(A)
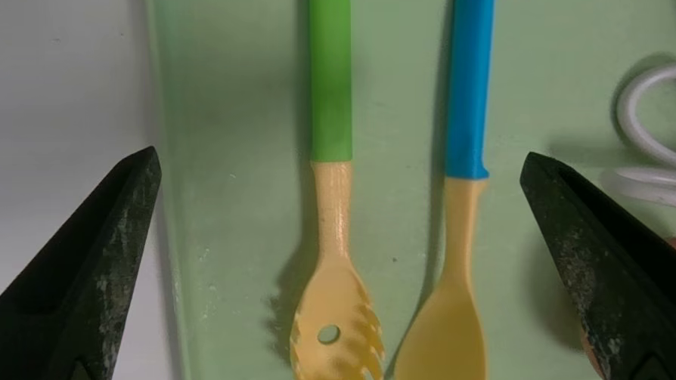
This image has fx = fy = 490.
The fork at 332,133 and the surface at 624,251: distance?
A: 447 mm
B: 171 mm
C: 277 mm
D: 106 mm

D: 106 mm

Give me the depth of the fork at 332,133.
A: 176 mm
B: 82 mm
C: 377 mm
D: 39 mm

A: 176 mm

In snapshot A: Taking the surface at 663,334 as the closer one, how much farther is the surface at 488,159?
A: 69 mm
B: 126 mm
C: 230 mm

B: 126 mm

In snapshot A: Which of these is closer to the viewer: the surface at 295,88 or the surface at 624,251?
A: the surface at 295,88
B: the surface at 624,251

B: the surface at 624,251

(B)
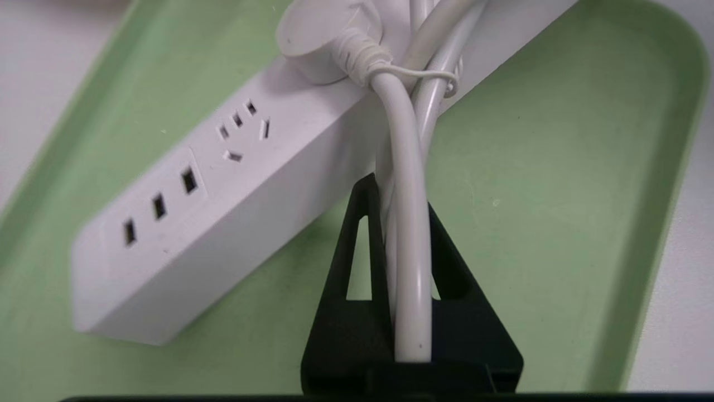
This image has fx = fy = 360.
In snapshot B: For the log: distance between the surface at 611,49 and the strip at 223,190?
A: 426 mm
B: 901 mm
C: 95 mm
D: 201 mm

D: 201 mm

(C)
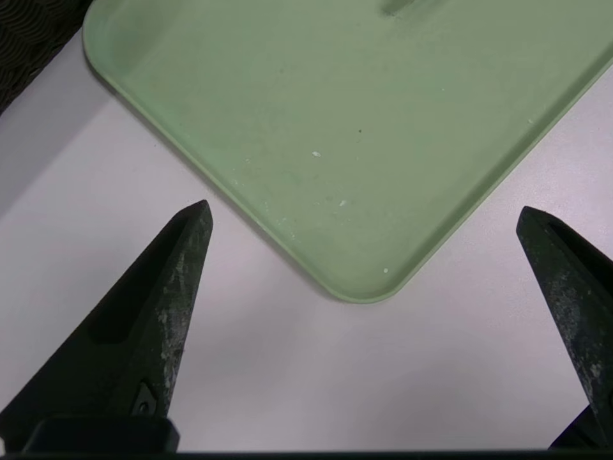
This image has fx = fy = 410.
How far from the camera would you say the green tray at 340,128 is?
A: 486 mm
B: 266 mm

B: 266 mm

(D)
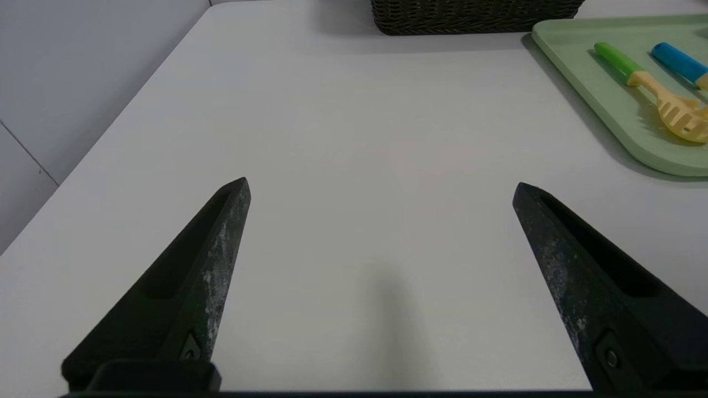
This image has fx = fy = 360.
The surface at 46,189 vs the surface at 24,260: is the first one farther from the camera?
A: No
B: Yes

B: Yes

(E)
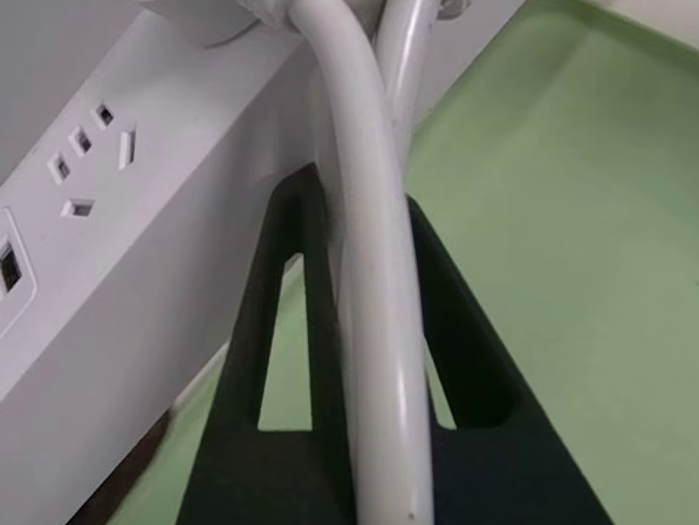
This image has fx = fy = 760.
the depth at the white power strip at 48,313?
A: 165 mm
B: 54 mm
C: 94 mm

A: 165 mm

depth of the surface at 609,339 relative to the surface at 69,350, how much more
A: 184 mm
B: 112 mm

A: 184 mm

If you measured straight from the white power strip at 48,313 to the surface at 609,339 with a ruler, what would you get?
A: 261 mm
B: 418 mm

A: 261 mm

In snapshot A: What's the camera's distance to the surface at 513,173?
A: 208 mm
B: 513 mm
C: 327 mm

A: 208 mm

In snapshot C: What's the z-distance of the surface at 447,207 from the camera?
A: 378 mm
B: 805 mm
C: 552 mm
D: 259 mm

D: 259 mm

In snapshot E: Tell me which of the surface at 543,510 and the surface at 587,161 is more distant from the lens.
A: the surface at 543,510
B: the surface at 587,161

B: the surface at 587,161

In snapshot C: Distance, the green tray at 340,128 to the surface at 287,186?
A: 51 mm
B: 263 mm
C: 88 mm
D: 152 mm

A: 51 mm

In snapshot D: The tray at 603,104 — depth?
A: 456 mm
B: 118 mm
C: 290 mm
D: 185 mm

C: 290 mm

